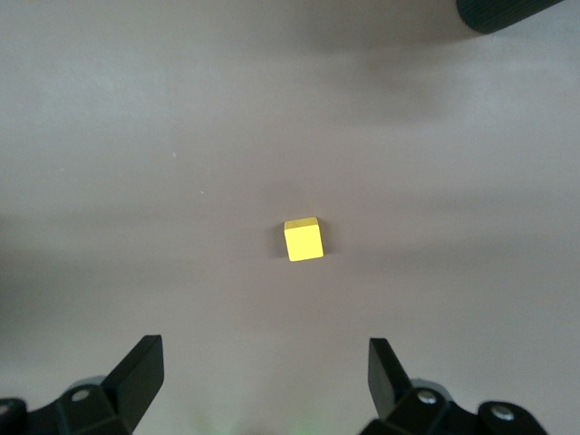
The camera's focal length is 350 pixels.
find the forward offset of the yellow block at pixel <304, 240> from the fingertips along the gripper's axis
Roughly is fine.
For the fingertips to be even with the yellow block at pixel <304, 240>, the arm must advance 14in.

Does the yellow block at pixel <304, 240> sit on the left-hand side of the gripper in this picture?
No

